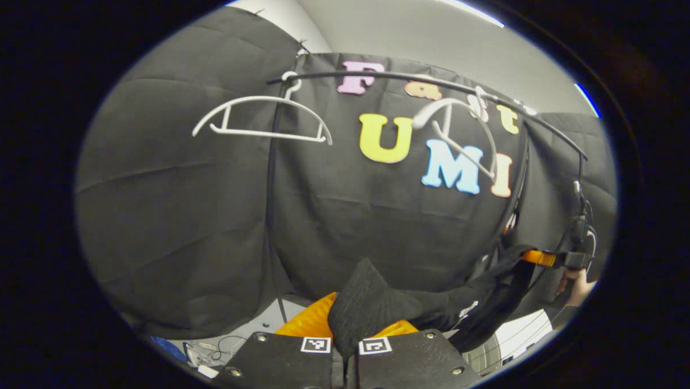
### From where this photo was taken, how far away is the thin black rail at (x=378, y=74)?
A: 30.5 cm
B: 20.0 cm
A

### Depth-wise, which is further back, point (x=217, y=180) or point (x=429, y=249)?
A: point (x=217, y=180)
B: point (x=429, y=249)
B

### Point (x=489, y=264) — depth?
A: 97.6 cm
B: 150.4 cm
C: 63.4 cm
A

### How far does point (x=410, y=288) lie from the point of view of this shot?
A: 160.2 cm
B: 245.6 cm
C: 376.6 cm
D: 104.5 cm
D

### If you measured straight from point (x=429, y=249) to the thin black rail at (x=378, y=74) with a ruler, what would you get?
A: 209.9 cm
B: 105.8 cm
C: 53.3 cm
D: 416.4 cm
B

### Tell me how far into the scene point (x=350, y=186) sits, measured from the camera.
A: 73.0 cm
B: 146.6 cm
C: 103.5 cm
C

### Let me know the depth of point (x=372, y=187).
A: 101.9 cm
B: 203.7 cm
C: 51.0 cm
A

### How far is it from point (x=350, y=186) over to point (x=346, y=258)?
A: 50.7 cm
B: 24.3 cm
A

